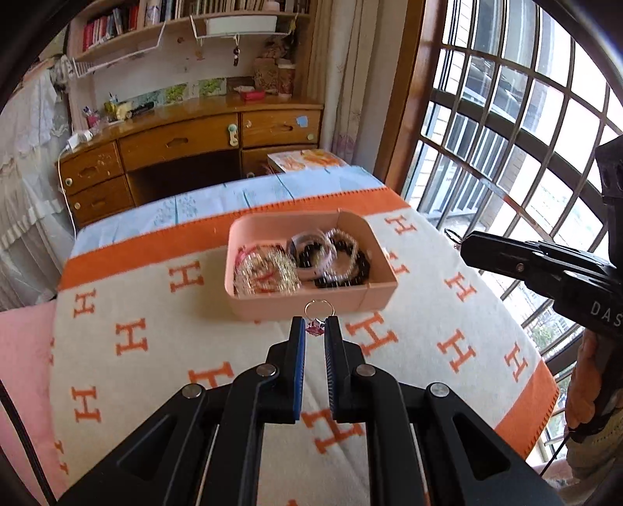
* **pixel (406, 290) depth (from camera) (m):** 0.297
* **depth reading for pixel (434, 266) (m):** 0.332
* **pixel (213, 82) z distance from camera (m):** 0.960
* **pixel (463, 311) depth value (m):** 0.279
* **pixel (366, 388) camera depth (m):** 0.071
